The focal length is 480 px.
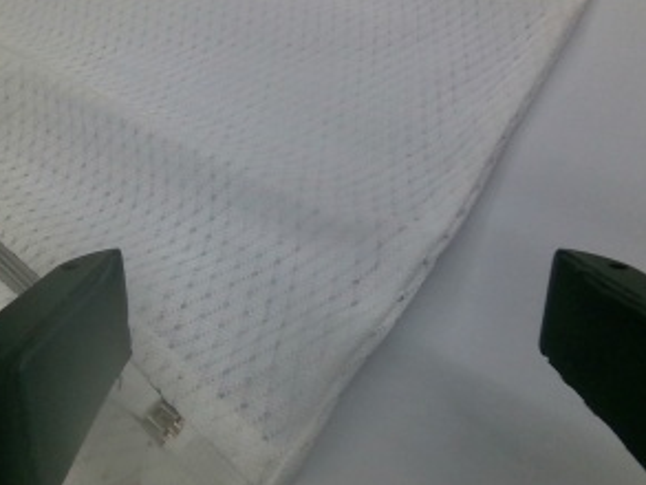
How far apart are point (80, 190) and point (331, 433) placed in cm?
12.6

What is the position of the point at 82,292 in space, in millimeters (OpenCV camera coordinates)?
(-40, 8, 78)

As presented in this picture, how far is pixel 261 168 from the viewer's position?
0.177 metres

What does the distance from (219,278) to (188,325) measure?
18mm

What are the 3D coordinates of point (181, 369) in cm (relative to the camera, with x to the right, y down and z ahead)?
(-4.2, 3.7, 13.8)

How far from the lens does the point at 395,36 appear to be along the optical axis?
209 millimetres

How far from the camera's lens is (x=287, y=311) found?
14.8 centimetres

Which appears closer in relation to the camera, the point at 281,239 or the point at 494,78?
the point at 281,239

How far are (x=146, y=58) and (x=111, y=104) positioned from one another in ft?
0.114

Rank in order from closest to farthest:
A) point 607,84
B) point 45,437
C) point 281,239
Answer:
point 45,437 < point 281,239 < point 607,84

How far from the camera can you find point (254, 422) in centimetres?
13.2

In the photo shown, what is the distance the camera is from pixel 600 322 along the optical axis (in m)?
0.084

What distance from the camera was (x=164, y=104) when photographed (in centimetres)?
19.7

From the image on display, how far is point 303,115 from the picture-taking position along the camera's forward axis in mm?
189

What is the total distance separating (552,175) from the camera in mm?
169

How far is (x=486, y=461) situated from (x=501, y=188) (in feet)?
0.287

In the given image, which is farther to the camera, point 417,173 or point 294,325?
point 417,173

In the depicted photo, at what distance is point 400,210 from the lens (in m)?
0.164

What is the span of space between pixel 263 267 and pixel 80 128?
10.0cm

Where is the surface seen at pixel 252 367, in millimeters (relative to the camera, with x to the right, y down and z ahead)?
(-21, 37, 140)

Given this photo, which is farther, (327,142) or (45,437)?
(327,142)

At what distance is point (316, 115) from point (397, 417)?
0.378ft

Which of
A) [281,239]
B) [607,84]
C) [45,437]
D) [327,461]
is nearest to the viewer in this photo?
[45,437]
